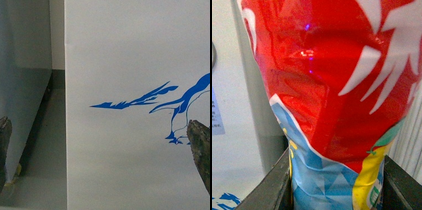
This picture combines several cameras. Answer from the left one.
Question: How far is the penguin at pixel 204,105 from the end of the gripper fingers? Answer in cm.
Answer: About 24.9 centimeters straight-line.

